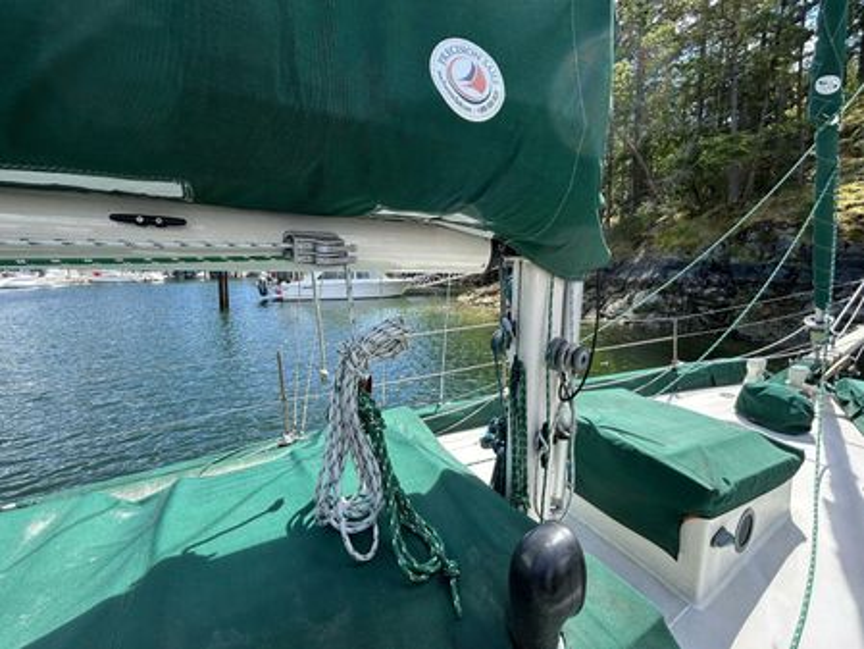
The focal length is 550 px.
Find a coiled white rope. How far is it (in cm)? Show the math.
Pixel: (355, 441)
Endpoints: (345, 549), (370, 330)
Size in pixels = sqrt((370 - 345)^2 + (549 - 330)^2) = 220 px
Real size: about 46.6 cm
Distance = focal length * real size / size in pixels = 550 * 46.6 / 220 = 116.5 cm
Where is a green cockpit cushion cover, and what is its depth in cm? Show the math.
Pixel: (668, 463)
Endpoints: (576, 449), (791, 476)
Size in pixels = sqrt((791 - 576)^2 + (476 - 449)^2) = 217 px
Real size: about 67.2 cm
Distance = focal length * real size / size in pixels = 550 * 67.2 / 217 = 170.3 cm
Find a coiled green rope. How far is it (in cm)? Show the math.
Pixel: (406, 513)
Endpoints: (360, 389), (460, 617)
Size in pixels = sqrt((460 - 360)^2 + (617 - 389)^2) = 249 px
Real size: about 51.7 cm
Distance = focal length * real size / size in pixels = 550 * 51.7 / 249 = 114.2 cm
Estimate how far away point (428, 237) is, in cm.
118.4
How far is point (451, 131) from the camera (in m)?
0.991
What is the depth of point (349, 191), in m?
0.967
